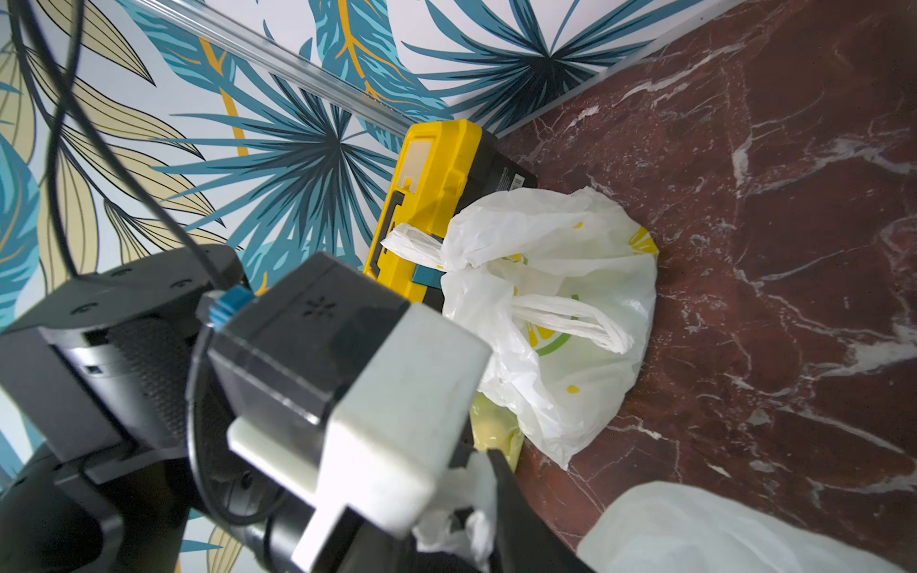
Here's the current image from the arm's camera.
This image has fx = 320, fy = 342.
Estimate how far from the lens the lemon-print bag at (546, 259) is. Answer in cm.
approximately 30.0 centimetres
Is the lemon-print bag at (546, 259) leftwards compared to the claw?
no
